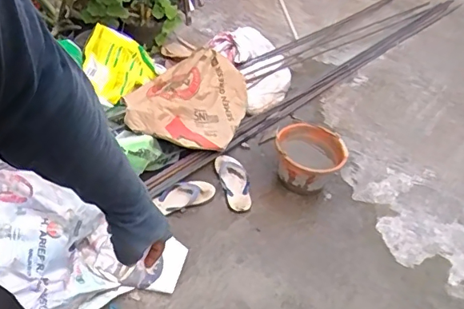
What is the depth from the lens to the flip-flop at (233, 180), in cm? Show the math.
Opposite edges: (224, 155), (245, 212)
Actual size across the view ~ 21.6 cm
Size in the image = sqrt((245 - 224)**2 + (212 - 155)**2) = 61 px
Focal length ~ 480 px
Depth = focal length * actual size / size in the image = 480 * 21.6 / 61 = 170.0 cm
